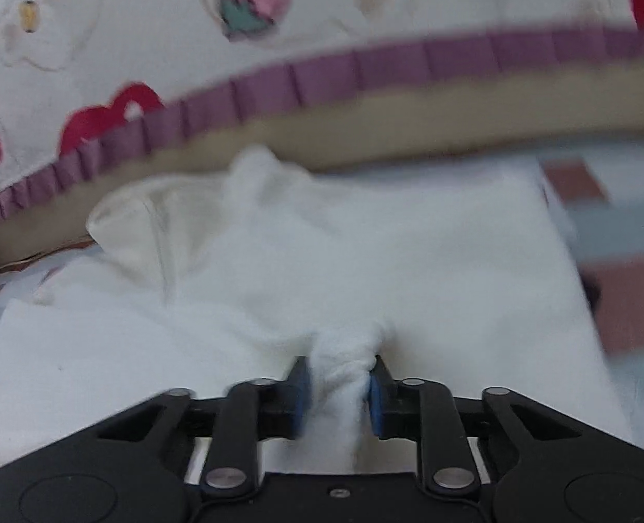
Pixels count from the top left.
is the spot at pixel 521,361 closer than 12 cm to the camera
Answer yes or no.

no

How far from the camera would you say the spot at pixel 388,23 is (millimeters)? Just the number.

279

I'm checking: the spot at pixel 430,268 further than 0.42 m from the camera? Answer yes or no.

no

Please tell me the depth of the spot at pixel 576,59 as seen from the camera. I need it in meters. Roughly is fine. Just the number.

0.26

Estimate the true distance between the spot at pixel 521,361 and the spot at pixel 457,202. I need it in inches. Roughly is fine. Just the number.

4

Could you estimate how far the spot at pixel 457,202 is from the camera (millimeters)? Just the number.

222

